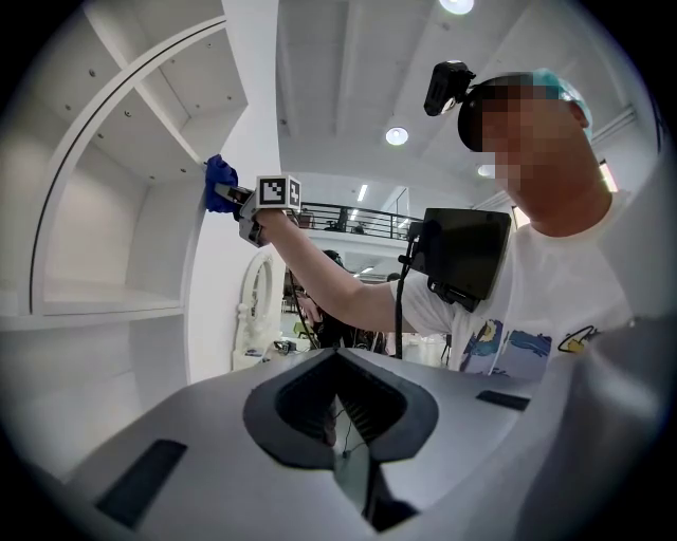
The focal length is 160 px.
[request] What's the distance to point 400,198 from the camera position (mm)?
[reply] 4961 mm or so.
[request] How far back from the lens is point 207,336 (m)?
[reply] It's about 0.603 m away.
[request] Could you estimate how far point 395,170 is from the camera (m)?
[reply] It's roughly 4.222 m from the lens.
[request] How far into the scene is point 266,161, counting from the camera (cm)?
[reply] Estimated at 103.7 cm.
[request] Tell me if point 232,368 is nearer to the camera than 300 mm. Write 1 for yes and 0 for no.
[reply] 0
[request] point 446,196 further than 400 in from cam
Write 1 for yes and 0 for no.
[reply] 0
